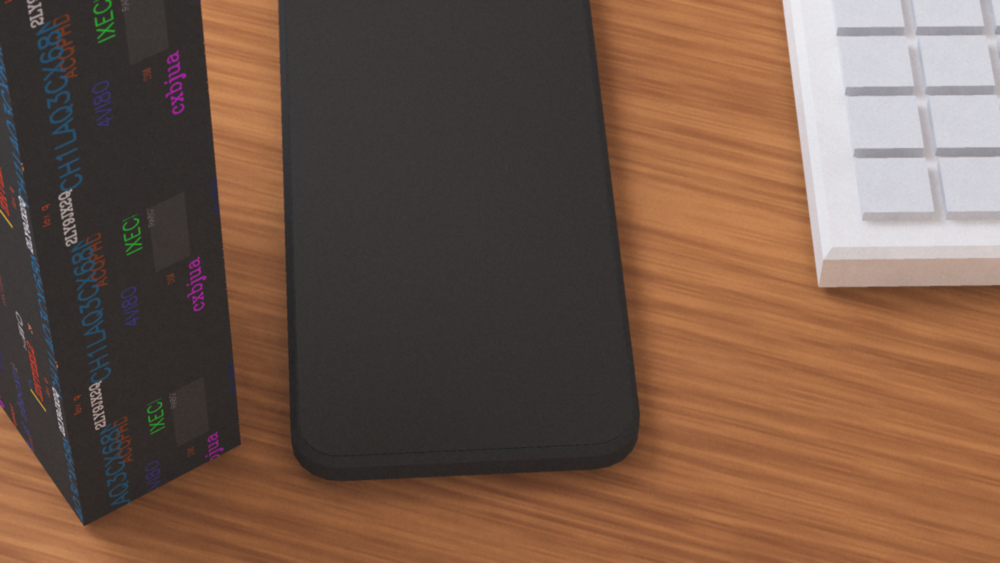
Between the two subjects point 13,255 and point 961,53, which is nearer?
point 13,255

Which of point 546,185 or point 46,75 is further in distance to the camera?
point 546,185

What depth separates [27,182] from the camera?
20.37 inches

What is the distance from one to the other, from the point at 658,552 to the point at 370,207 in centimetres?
10.8

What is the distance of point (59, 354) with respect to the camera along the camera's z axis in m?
0.559

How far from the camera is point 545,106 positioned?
2.204 ft

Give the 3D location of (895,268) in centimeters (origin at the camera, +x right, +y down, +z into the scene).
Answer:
(8.9, -0.3, 64.3)

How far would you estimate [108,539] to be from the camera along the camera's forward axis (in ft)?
1.984

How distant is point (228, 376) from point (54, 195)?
0.086 meters

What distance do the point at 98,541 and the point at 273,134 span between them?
0.391 feet

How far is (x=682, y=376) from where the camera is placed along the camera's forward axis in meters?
0.634

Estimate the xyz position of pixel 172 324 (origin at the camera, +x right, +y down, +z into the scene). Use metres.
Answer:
(-0.066, 0.009, 0.574)

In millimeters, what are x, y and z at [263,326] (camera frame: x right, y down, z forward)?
(-53, 10, 640)

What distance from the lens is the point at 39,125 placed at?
1.668ft

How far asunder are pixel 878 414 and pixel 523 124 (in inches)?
4.31

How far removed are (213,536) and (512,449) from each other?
0.218 ft

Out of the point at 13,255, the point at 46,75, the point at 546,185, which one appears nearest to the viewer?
the point at 46,75

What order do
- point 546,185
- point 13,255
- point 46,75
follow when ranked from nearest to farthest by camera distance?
point 46,75 → point 13,255 → point 546,185

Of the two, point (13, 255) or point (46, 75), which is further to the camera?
point (13, 255)

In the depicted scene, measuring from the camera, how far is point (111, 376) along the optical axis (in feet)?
1.883

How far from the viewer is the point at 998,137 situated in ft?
2.155

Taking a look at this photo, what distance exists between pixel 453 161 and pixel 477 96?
21 mm

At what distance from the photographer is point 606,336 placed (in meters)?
0.630
